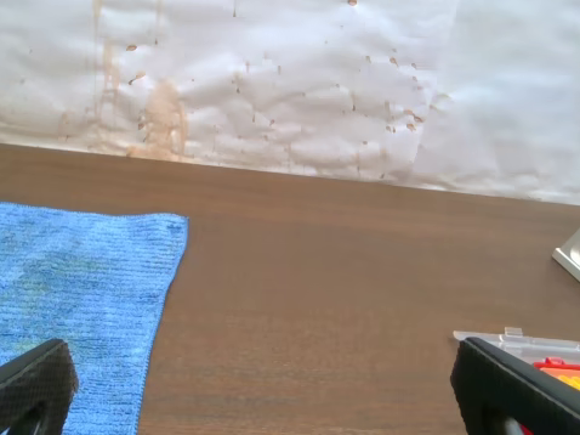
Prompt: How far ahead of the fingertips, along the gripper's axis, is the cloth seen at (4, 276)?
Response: 7.9 inches

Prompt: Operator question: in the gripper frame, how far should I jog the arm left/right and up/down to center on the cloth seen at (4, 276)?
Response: left 9.2 inches and down 5.0 inches

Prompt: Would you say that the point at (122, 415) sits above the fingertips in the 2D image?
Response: no

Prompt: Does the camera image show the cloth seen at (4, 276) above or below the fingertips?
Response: above

